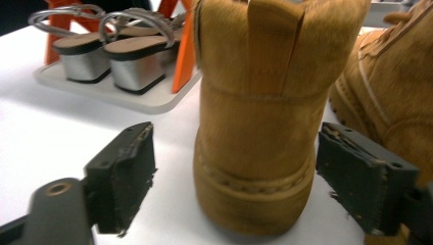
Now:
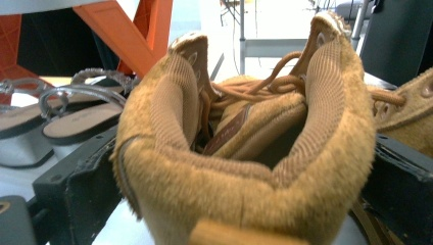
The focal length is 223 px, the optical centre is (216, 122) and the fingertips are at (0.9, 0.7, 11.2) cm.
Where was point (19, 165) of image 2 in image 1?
[82, 80]
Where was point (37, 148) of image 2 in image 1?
[96, 67]
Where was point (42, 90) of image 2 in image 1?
[101, 16]
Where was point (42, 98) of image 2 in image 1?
[102, 23]
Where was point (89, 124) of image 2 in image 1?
[140, 45]
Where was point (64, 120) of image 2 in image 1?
[120, 42]
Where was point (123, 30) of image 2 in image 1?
out of view
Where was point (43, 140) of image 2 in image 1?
[101, 60]
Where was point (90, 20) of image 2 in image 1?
out of view
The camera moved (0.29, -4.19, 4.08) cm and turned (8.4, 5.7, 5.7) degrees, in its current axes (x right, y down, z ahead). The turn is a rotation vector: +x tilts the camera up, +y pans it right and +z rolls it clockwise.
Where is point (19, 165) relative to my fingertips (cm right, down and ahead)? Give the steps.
In image 1: (82, 80)
Lens distortion: small
Corrected for the turn = (82, 80) rotated by (-8.4, -5.7, -5.7) degrees = (50, 127)
Disparity in y = 127 - 165 = -38 px
Pixels from centre = 127 - 122 = 5 px
Depth = (focal length × move down - pixels from centre × move ahead) / disparity = (223 × (-4.19) - 5 × 4.08) / (-38) = (-934.37 - 20.4) / (-38) = -954.77 / (-38) = 25.1 cm
Right of the camera ≈ -22.3 cm
Down from the camera ≈ 5.0 cm
Offset = (right, down, depth) - fingertips = (-22.3, 5.0, 25.1) - (0.9, 0.7, 11.2) = (-23.2, 4.3, 13.9) cm
Between the fingers? no
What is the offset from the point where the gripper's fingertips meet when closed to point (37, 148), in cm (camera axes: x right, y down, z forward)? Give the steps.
In image 1: (96, 67)
Lens distortion: small
Corrected for the turn = (96, 67) rotated by (-8.4, -5.7, -5.7) degrees = (65, 112)
Disparity in y = 112 - 148 = -36 px
Pixels from centre = 112 - 122 = -10 px
Depth = (focal length × move down - pixels from centre × move ahead) / disparity = (223 × (-4.19) - (-10) × 4.08) / (-36) = (-934.37 - (-40.8)) / (-36) = -893.57 / (-36) = 24.8 cm
Right of the camera ≈ -20.1 cm
Down from the camera ≈ 3.0 cm
Offset = (right, down, depth) - fingertips = (-20.1, 3.0, 24.8) - (0.9, 0.7, 11.2) = (-21.0, 2.3, 13.6) cm
Between the fingers? no
